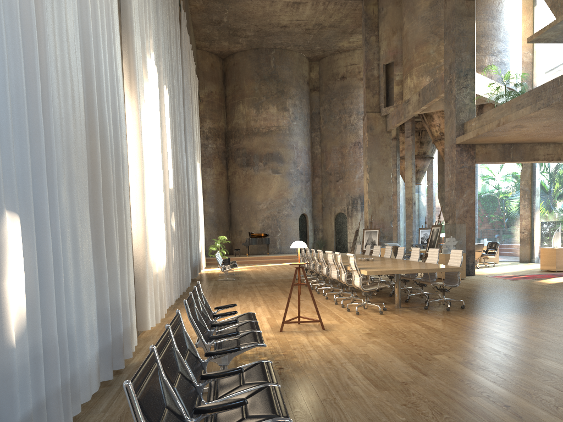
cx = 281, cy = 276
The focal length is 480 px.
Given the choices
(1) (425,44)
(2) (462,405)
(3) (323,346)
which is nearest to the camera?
(2) (462,405)

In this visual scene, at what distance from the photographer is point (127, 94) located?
6.61 metres

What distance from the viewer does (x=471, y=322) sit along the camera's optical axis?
7.11 m

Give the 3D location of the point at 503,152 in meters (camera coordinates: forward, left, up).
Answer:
(14.19, -6.51, 3.64)

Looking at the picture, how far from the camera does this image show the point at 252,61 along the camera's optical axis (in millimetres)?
26380

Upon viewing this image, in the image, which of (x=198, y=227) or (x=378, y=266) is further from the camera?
(x=198, y=227)

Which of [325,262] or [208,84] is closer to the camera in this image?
[325,262]

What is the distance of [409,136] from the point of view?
65.8 ft

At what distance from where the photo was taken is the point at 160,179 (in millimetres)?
8645

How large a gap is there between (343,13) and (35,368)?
23.7 meters

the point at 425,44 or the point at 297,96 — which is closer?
the point at 425,44

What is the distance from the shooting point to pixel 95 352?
4.12 m

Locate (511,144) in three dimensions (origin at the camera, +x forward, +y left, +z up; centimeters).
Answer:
(1419, -676, 388)

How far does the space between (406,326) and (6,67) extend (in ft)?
18.9

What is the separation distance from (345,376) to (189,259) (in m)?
10.3

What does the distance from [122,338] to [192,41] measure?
2112 cm

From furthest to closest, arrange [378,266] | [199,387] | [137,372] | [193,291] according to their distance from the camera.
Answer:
[378,266] > [193,291] > [199,387] > [137,372]

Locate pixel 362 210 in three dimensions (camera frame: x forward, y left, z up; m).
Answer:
(27.58, -4.60, 3.78)

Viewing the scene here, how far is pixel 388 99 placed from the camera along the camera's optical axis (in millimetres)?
21954

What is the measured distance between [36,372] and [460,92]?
14120mm

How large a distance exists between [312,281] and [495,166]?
15.9 meters

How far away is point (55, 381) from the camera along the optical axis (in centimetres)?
313

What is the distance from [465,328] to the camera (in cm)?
672
